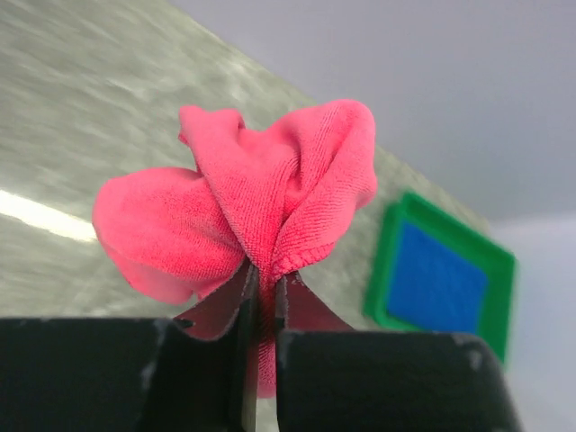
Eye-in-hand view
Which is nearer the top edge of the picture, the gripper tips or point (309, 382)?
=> The gripper tips
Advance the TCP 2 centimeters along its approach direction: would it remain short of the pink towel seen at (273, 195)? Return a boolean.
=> False
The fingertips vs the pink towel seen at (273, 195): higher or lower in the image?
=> Lower
